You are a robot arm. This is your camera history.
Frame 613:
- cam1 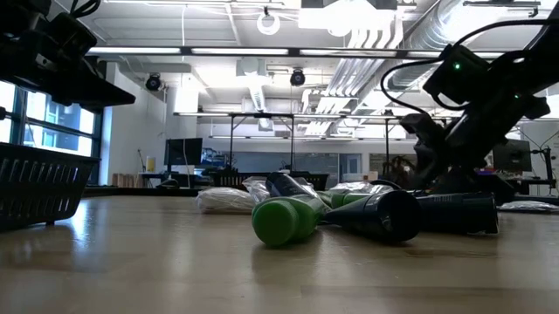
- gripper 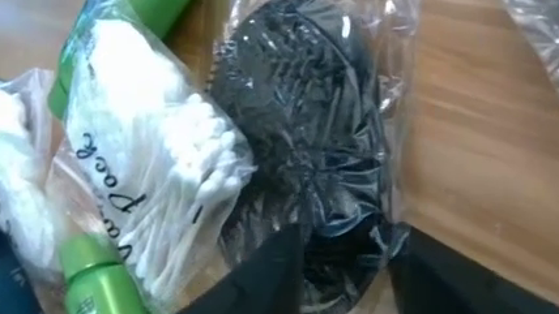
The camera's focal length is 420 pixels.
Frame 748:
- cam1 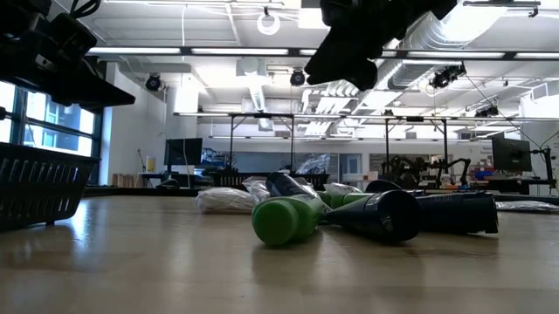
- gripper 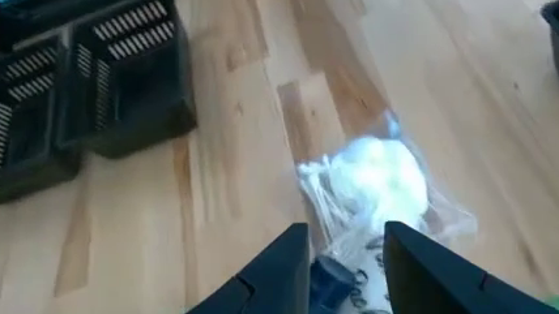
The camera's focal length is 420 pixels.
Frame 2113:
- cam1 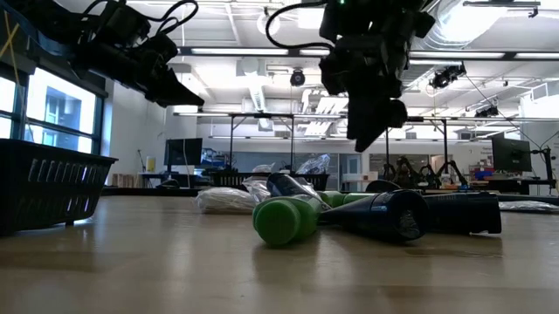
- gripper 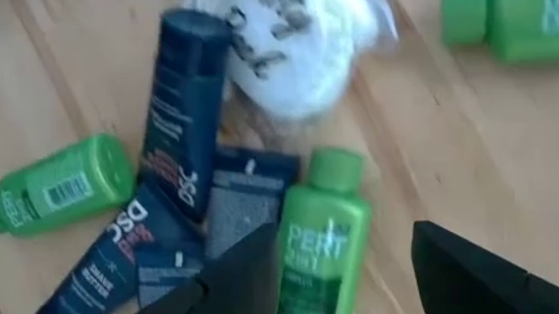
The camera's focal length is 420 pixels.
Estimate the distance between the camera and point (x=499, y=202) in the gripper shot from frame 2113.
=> Roughly 16.7 centimetres.
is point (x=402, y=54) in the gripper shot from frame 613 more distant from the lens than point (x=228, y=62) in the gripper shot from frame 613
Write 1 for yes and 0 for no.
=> 0
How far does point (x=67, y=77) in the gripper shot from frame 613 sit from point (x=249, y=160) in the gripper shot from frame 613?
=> Straight line: 10.0 centimetres.
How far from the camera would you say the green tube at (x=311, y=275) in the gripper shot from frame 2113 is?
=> About 17.0 centimetres.
